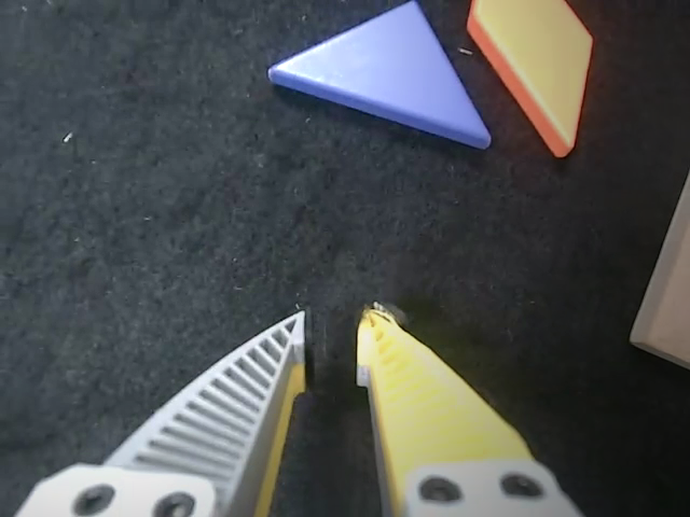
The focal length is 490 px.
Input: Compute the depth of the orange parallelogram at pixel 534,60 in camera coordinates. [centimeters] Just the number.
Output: 13.5
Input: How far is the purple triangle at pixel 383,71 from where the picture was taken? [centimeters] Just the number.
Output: 13.6
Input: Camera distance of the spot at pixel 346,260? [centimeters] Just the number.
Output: 14.0
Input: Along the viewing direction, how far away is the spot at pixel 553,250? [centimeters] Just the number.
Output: 13.8
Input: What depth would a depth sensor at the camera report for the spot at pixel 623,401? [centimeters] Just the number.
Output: 13.3
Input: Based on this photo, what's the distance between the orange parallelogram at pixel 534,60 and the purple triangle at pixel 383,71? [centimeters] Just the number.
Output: 4.1
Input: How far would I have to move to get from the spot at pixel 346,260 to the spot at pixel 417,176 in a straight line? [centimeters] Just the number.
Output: 3.2
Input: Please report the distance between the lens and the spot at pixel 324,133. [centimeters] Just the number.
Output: 14.4
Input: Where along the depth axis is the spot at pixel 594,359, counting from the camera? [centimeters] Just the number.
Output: 13.4
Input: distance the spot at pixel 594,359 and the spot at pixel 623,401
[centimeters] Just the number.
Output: 1.3
